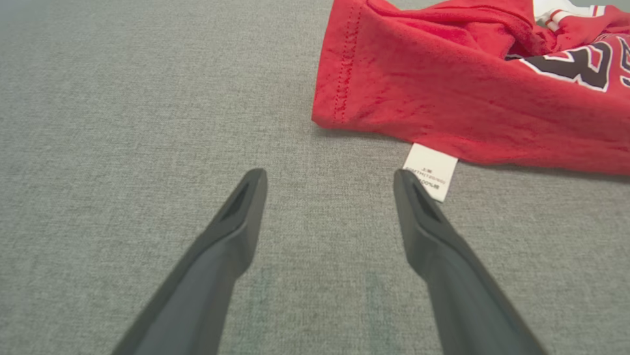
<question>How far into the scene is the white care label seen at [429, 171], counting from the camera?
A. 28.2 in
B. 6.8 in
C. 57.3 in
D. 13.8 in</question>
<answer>B</answer>
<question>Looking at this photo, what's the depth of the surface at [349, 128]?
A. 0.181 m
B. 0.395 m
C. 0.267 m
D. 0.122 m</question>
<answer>A</answer>
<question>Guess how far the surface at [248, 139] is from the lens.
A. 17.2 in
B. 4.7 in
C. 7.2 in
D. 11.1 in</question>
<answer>C</answer>
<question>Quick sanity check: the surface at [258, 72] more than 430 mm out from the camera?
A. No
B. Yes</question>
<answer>A</answer>
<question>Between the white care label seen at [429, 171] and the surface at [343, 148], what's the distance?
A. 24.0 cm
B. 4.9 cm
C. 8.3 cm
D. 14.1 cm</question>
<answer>B</answer>
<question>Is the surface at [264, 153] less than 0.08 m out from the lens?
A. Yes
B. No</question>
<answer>B</answer>
